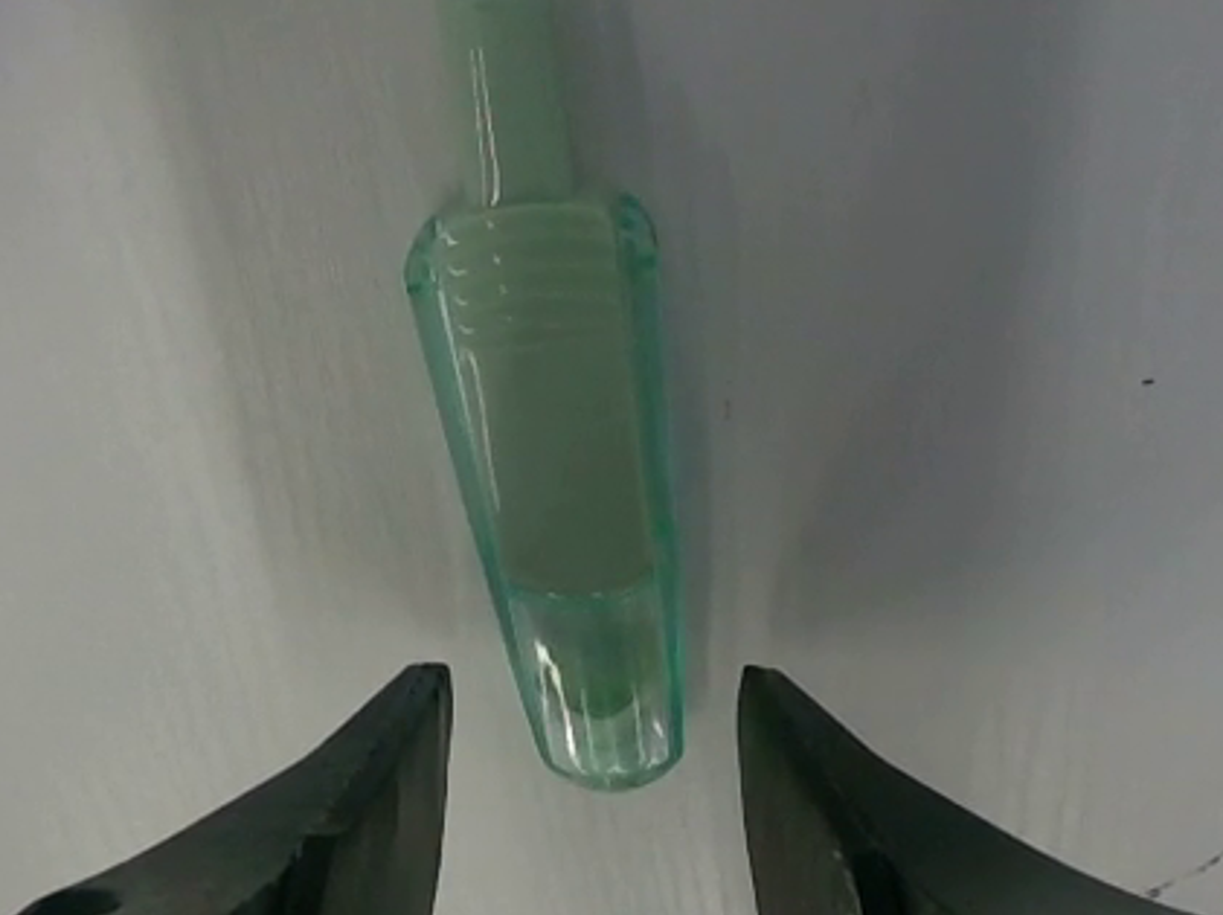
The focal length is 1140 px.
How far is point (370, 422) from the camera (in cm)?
14.1
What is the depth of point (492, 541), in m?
0.13
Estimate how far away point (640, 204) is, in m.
0.12
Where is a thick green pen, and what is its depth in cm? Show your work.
Position in the image: (530, 280)
Edge pixels: (419, 329), (657, 313)
Apparent size = sqrt((657 - 419)^2 + (329 - 313)^2) = 239 px
True size ≈ 2.6 cm
Depth = focal length * true size / apparent size = 1140 * 2.6 / 239 = 12.4 cm
